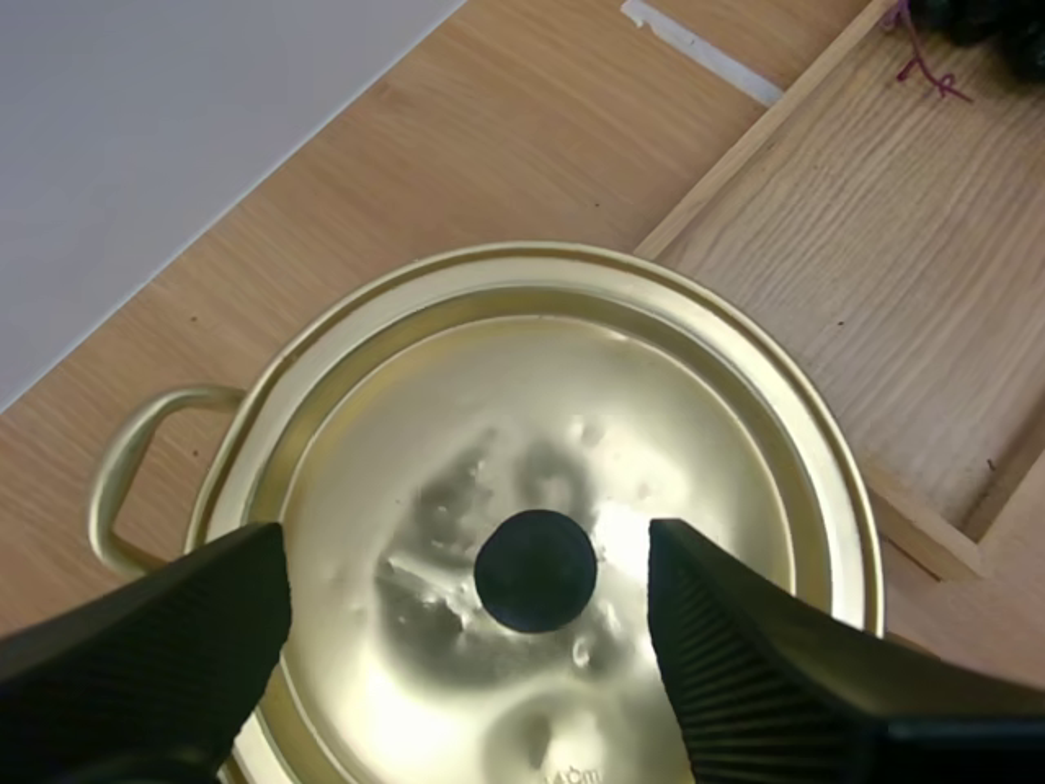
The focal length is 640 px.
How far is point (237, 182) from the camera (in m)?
0.272
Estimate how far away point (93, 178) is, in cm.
27.4
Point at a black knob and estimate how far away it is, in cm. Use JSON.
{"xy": [538, 569], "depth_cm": 14.7}
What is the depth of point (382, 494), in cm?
16.5
